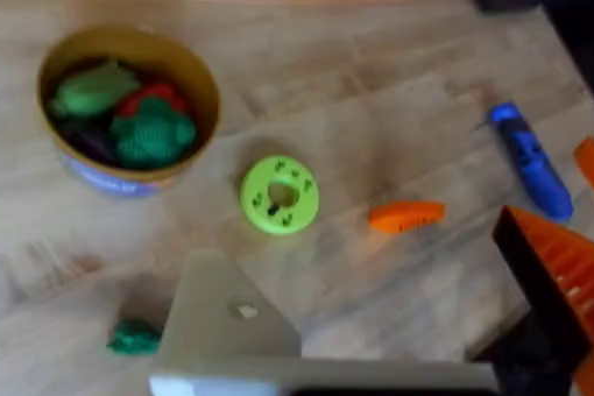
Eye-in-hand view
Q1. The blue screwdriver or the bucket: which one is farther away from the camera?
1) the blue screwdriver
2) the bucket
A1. 1

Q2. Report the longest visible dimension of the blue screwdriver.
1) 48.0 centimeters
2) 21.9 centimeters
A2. 2

